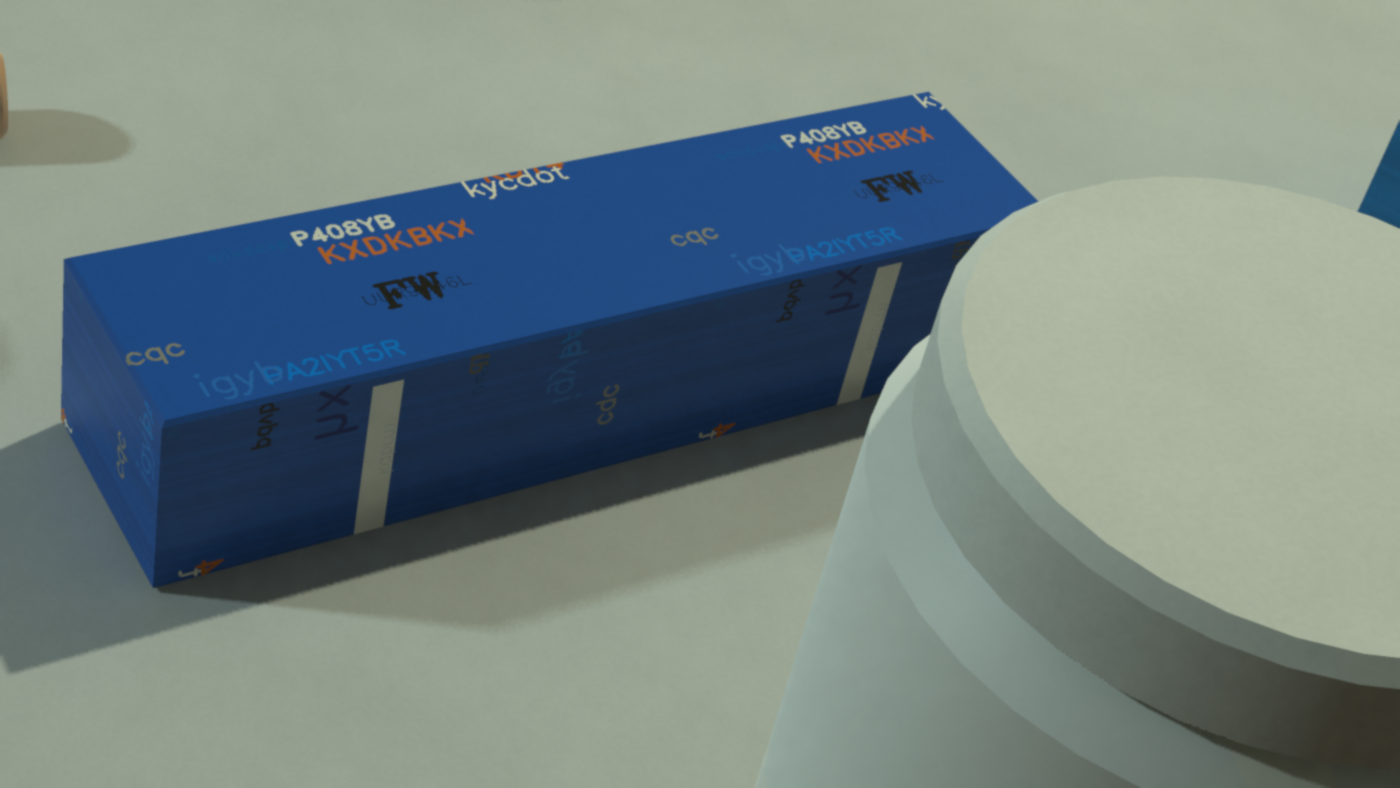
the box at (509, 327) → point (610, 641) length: 5.6 cm.
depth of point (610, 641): 40.7 cm.
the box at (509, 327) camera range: 40.5 cm.
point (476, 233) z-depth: 42.2 cm.
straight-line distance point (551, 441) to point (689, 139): 7.0 cm.
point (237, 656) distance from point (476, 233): 8.6 cm.
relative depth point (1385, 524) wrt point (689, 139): -22.4 cm.
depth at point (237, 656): 38.9 cm.
